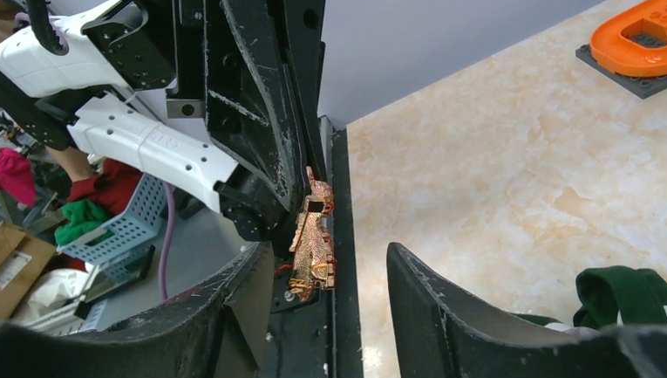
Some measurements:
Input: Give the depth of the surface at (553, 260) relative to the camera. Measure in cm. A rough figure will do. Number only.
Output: 35
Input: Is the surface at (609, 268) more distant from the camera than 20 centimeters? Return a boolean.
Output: True
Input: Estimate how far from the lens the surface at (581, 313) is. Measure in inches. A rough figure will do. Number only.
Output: 12
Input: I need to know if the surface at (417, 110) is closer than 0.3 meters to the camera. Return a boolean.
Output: False
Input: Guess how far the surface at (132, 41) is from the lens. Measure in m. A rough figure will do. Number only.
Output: 0.26
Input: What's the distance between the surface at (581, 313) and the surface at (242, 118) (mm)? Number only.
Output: 298
